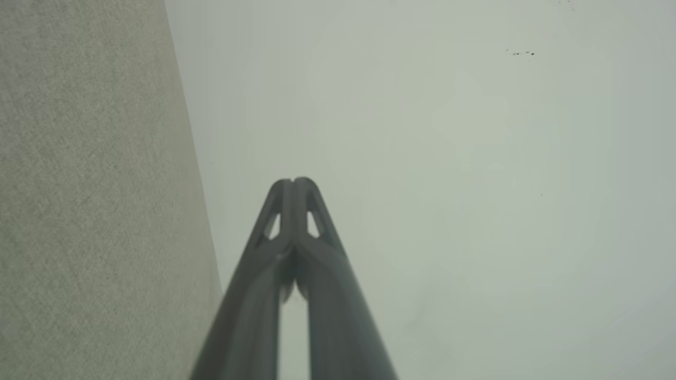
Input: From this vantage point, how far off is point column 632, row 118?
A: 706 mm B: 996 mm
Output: A
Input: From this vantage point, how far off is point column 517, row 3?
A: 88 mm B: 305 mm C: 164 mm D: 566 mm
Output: D
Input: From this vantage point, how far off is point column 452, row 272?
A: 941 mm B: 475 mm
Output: A
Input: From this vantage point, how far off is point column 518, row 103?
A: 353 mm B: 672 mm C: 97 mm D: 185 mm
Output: B
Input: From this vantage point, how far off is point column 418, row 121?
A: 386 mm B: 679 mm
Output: B
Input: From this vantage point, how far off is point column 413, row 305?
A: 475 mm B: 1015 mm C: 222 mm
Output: B
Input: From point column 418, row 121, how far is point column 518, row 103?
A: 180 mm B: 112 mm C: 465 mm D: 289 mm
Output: A
